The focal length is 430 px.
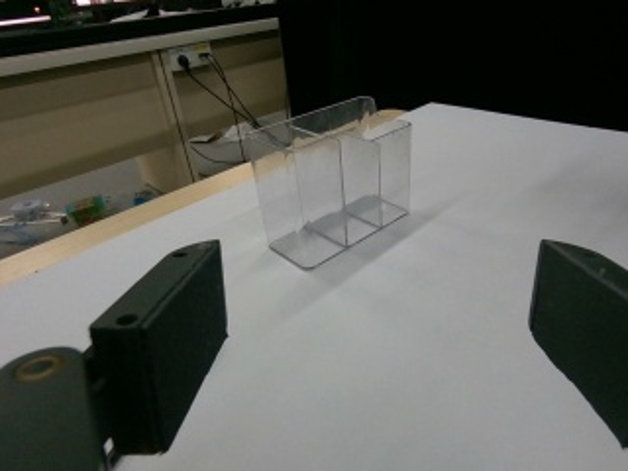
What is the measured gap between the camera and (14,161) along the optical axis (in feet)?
4.706

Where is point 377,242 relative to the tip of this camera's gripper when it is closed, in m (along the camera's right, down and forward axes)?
(0.037, -0.002, 0.248)

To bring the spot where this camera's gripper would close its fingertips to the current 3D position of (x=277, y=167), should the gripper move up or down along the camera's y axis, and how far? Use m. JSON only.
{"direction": "up", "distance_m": 0.055}

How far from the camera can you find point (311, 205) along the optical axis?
312mm

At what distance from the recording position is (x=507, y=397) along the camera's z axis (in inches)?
8.61

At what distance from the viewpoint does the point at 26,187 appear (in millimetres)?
1485

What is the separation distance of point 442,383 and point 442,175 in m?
0.283

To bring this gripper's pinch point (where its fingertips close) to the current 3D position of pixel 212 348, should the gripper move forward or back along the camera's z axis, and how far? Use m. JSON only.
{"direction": "back", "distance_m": 0.020}

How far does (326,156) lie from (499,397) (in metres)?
0.188

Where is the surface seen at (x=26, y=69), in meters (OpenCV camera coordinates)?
(-0.841, -0.488, 1.310)

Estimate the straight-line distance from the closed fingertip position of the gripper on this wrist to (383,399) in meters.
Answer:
0.142

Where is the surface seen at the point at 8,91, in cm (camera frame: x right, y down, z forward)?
(-92.3, -43.9, 135.8)

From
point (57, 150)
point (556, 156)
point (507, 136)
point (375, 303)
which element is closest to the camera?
point (375, 303)

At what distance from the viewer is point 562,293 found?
0.274 feet

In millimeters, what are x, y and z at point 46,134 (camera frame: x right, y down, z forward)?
(-878, -333, 1463)

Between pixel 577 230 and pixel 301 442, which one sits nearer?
pixel 301 442

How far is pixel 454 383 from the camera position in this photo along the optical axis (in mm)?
231

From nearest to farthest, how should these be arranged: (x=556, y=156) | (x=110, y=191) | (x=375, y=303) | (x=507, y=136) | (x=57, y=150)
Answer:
(x=375, y=303) < (x=556, y=156) < (x=507, y=136) < (x=57, y=150) < (x=110, y=191)

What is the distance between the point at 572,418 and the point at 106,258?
372 mm

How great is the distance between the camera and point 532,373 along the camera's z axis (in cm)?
22.9

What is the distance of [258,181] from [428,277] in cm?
15.0

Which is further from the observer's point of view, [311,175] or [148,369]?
[311,175]

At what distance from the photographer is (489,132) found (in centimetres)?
56.6

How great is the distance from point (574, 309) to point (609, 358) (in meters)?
0.012

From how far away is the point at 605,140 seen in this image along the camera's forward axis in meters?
0.500

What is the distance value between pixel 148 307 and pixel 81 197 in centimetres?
242.6

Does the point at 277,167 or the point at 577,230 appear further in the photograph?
the point at 577,230
